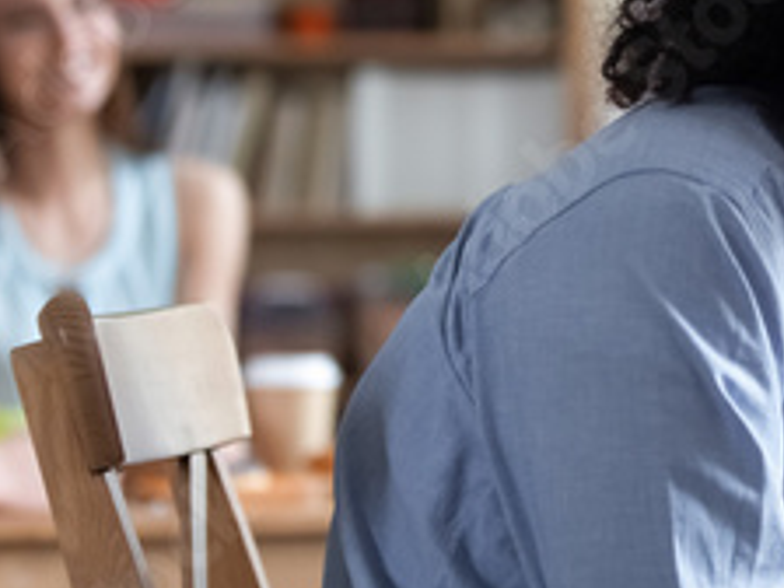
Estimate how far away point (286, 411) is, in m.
2.31
